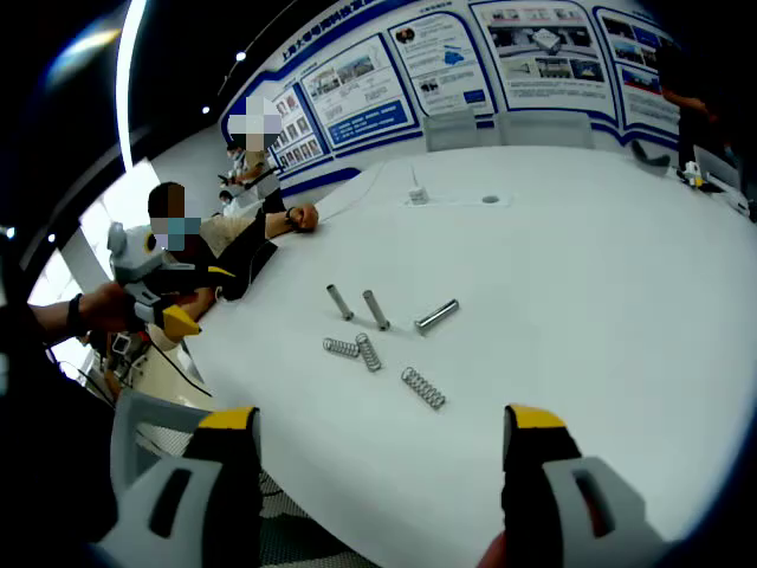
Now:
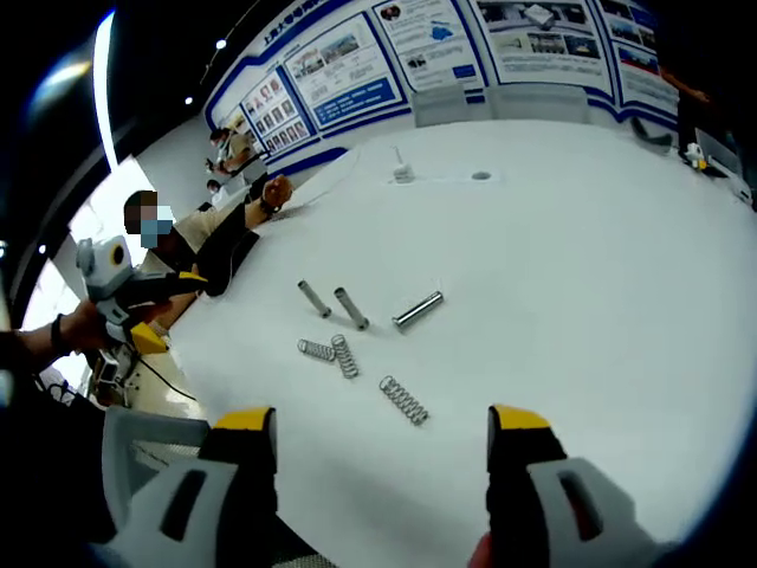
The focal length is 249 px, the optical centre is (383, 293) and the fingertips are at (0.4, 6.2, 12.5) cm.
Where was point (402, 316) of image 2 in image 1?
[424, 320]
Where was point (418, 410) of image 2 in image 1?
[436, 395]
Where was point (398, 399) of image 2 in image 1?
[418, 387]
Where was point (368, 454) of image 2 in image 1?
[390, 437]
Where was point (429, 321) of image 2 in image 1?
[447, 325]
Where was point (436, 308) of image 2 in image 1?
[452, 314]
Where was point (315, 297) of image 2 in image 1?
[340, 300]
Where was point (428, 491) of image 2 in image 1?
[447, 470]
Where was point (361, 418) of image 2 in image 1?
[384, 405]
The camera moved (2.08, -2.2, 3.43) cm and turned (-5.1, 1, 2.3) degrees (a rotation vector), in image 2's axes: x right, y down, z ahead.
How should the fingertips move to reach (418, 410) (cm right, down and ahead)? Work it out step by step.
Same point in image 1: (436, 395)
Lens distortion: small
With the camera's turn undone = (436, 395) rotated by (5.1, -1, -2.3) degrees = (433, 368)
Shift in y = 368 - 410 = -42 px
Pixels from centre = 368 - 293 = 75 px
Depth = (focal length * move down - pixels from centre * move ahead) / shift = (249 * (-2.2) - 75 * 3.43) / (-42) = (-547.8 - 257.25) / (-42) = -805.05 / (-42) = 19.2 cm
Right of the camera ≈ 2.9 cm
Down from the camera ≈ 9.8 cm
From the fingertips = (right, down, depth) - fingertips = (2.9, 9.8, 19.2) - (0.4, 6.2, 12.5) = (2.5, 3.6, 6.7) cm
If I closed now, would that point be between the fingertips? no
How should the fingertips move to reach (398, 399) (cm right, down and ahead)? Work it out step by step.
Same point in image 1: (418, 387)
Lens distortion: small
With the camera's turn undone = (418, 387) rotated by (5.1, -1, -2.3) degrees = (416, 361)
Shift in y = 361 - 399 = -38 px
Pixels from centre = 361 - 293 = 68 px
Depth = (focal length * move down - pixels from centre * move ahead) / shift = (249 * (-2.2) - 68 * 3.43) / (-38) = (-547.8 - 233.24) / (-38) = -781.04 / (-38) = 20.6 cm
Right of the camera ≈ 1.3 cm
Down from the camera ≈ 9.4 cm
From the fingertips = (right, down, depth) - fingertips = (1.3, 9.4, 20.6) - (0.4, 6.2, 12.5) = (0.9, 3.2, 8.1) cm
If I closed now, would that point be between the fingertips? no
